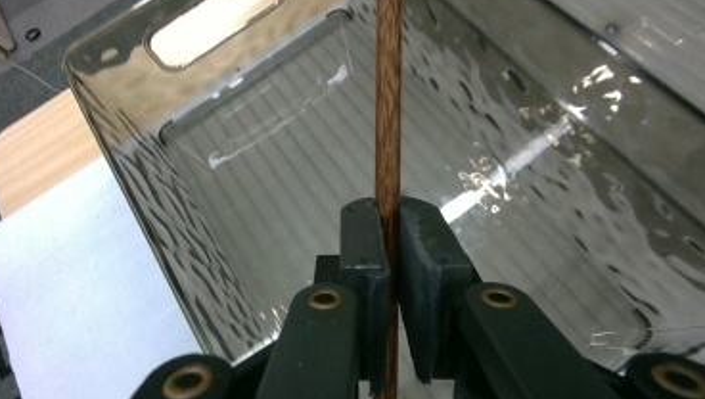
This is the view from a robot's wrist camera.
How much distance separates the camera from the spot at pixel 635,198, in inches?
5.7 in
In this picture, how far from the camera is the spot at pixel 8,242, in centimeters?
25.9 cm
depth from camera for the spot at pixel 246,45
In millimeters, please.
262 mm
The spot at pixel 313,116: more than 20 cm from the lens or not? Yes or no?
yes
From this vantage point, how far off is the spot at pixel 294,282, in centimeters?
21.8 cm
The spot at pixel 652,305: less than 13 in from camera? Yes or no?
yes
